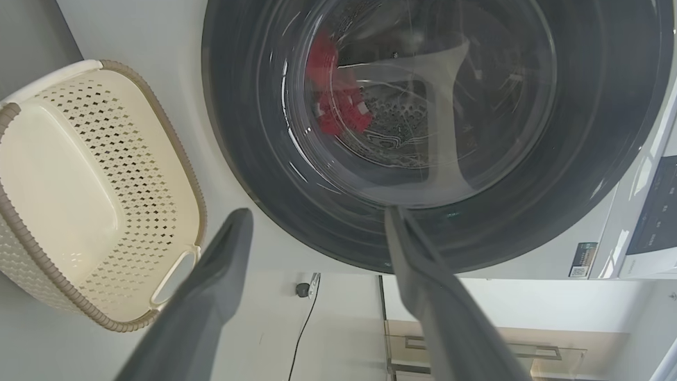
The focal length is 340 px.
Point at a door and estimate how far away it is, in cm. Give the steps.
Location: (597, 122)
Edge pixels: (205, 93), (663, 93)
Apparent size = 663 - 205 = 458 px
True size ≈ 46.4 cm
Depth = focal length · true size / apparent size = 340 · 46.4 / 458 = 34.4 cm
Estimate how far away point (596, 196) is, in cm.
35.7
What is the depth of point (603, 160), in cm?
34.7
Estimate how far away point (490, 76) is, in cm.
38.9
